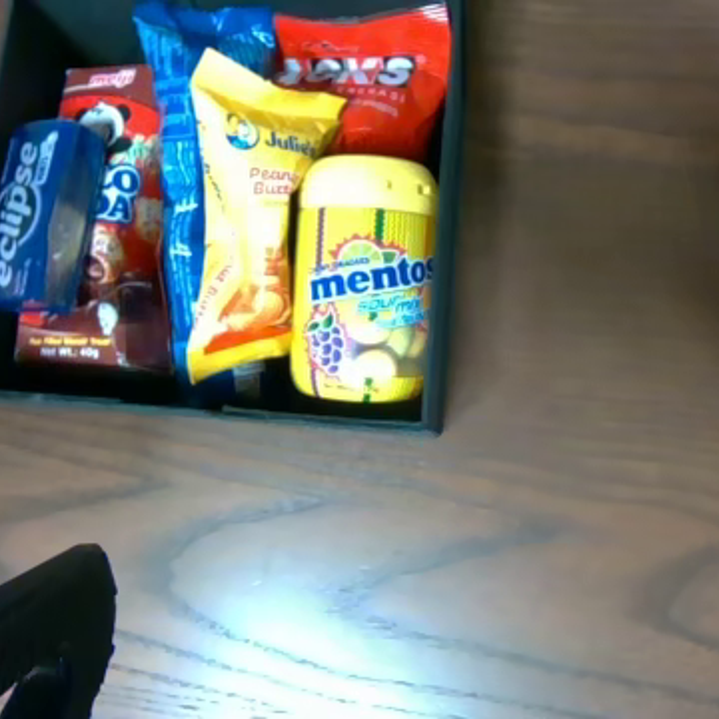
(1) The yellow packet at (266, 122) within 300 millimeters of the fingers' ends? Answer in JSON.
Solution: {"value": true}
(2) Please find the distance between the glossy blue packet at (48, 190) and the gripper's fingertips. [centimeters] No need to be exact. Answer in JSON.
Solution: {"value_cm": 24}
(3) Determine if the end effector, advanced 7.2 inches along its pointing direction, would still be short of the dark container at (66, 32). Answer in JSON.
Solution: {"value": true}
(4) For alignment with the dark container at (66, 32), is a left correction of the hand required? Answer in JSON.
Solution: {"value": true}
